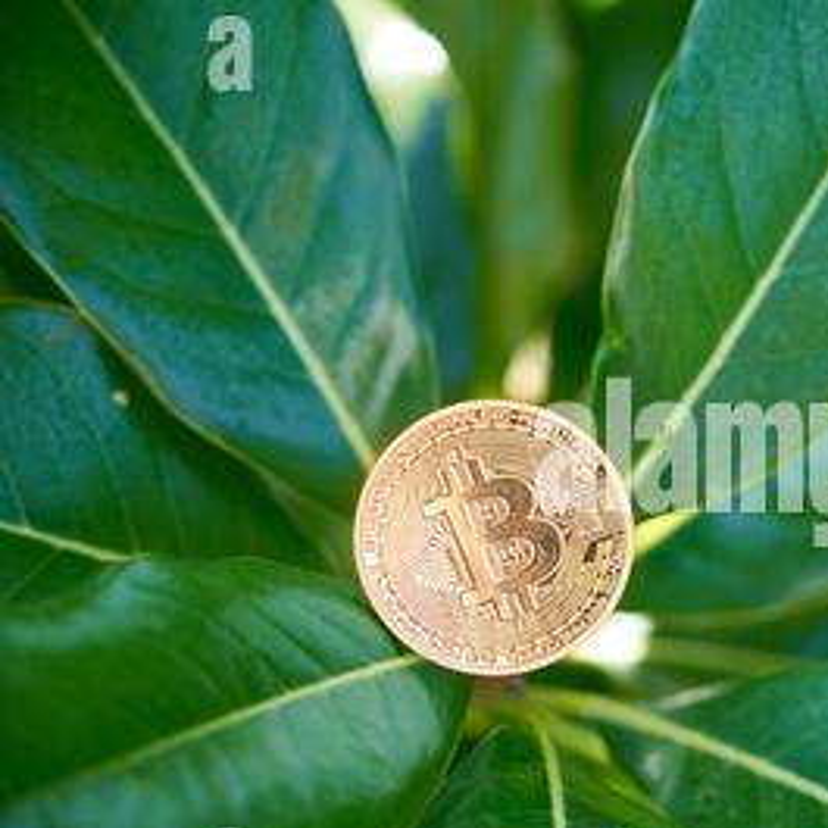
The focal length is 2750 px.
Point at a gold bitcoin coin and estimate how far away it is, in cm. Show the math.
Pixel: (492, 538)
Edge pixels: (357, 551), (629, 523)
Size in pixels = sqrt((629 - 357)**2 + (551 - 523)**2) = 273 px
Real size ~ 4.0 cm
Distance = focal length * real size / size in pixels = 2750 * 4.0 / 273 = 40.3 cm
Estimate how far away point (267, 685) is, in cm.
36.5
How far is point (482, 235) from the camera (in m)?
0.50
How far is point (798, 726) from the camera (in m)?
0.41
